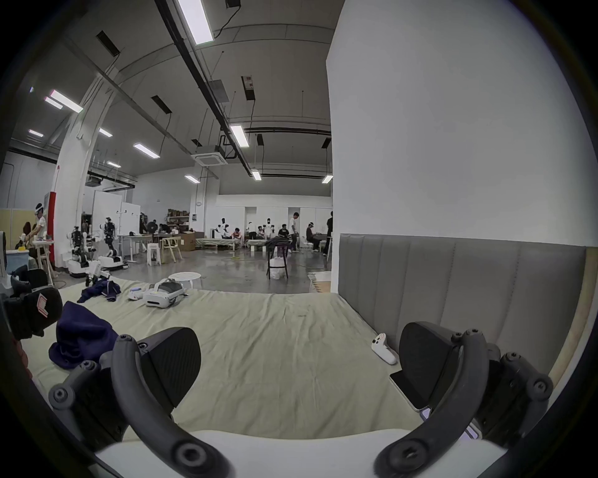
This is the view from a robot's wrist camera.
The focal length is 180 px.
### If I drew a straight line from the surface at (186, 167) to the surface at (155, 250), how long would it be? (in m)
5.369 m

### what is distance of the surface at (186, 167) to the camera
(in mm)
6987 mm

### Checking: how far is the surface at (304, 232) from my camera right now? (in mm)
7160 mm

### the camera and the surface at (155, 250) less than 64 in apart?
no

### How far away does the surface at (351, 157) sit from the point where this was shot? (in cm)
105.1 cm

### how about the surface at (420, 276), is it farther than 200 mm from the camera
yes

